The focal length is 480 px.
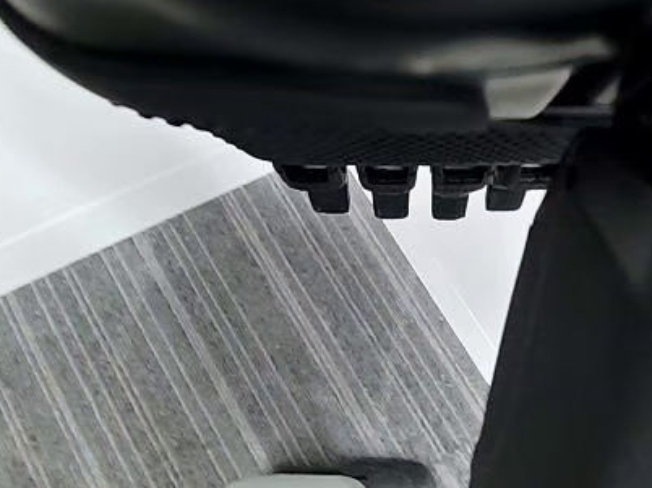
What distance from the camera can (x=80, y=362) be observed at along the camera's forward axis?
620 millimetres

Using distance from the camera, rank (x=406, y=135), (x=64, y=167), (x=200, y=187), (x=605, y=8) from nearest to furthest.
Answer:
(x=605, y=8), (x=406, y=135), (x=64, y=167), (x=200, y=187)

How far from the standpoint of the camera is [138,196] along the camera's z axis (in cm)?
59.7

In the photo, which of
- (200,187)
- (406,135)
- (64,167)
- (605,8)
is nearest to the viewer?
(605,8)

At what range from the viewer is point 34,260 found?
0.611 metres

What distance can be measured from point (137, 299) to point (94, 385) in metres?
0.108

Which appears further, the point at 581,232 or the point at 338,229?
the point at 338,229

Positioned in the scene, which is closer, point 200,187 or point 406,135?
point 406,135

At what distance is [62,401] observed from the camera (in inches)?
23.84

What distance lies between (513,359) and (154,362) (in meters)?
0.614

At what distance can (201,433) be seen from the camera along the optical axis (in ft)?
1.922

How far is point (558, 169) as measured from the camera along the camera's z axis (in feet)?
0.188

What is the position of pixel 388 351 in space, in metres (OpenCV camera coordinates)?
(0.079, 0.137, 0.607)

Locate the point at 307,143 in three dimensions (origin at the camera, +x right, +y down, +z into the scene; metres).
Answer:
(-0.002, -0.015, 0.076)

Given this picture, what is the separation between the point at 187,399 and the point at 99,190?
251 mm

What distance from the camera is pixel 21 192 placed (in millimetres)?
502

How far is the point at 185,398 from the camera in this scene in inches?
23.65

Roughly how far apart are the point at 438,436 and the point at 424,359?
97 millimetres

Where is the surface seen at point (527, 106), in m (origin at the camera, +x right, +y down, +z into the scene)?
(0.024, -0.017, 0.057)

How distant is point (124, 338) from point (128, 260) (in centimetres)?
9.8

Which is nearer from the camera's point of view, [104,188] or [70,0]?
[70,0]

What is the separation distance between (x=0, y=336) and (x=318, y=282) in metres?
0.368

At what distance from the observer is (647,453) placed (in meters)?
0.041
